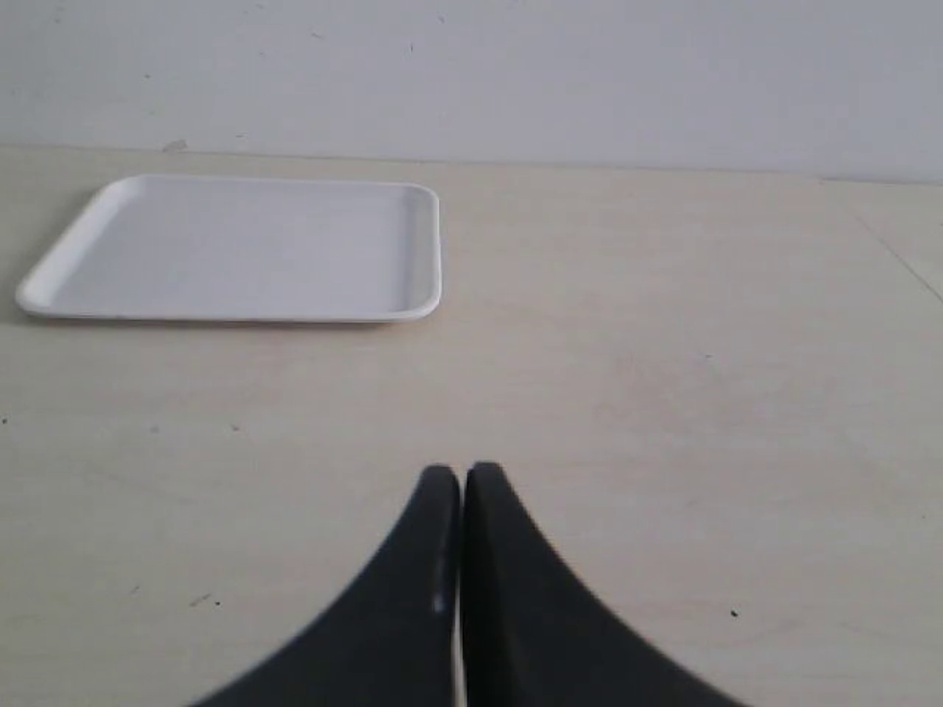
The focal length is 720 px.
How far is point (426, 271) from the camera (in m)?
0.51
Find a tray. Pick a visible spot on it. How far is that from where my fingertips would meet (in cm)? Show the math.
Where the fingertips would meet: pixel (466, 515), depth ≈ 12.0 cm
Tray: pixel (165, 246), depth ≈ 51.7 cm
Forward = object depth - fingertip depth = 51.7 - 12.0 = 39.7 cm
Right of the fingertips ≈ -21.4 cm
Down from the fingertips ≈ -8.6 cm
Straight-line distance = sqrt(forward^2 + right^2 + down^2) = sqrt(39.7^2 + (-21.4)^2 + (-8.6)^2) = 45.9 cm
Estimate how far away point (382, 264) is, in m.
0.51
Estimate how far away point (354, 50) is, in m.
0.61
